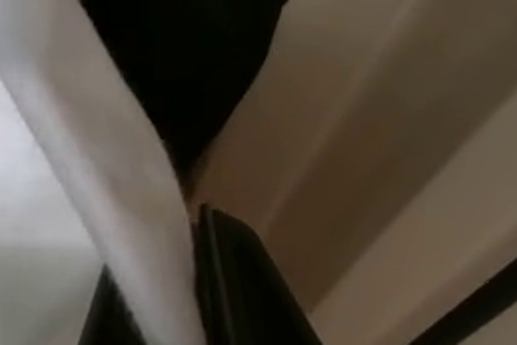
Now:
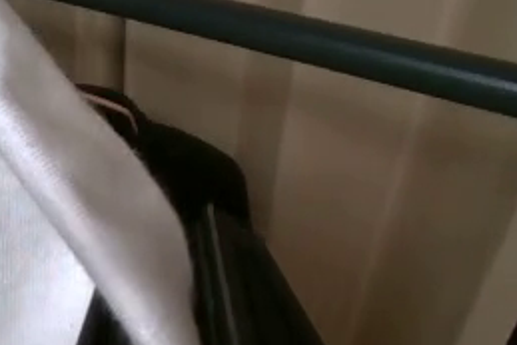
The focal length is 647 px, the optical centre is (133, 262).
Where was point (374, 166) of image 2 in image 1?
out of view
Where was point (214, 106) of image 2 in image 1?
out of view
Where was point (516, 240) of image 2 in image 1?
out of view
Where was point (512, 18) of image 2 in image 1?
out of view
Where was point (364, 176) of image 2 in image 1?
out of view
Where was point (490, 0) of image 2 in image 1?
out of view
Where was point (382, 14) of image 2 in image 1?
out of view
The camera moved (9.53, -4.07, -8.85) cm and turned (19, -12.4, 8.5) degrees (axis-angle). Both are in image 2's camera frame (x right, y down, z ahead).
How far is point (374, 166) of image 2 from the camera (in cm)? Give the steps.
Match in image 1: out of view, so can't triangulate
Depth by eye ≈ 57.5 cm
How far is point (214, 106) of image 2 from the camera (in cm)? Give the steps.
Match in image 1: out of view, so can't triangulate
Depth by eye ≈ 65.2 cm
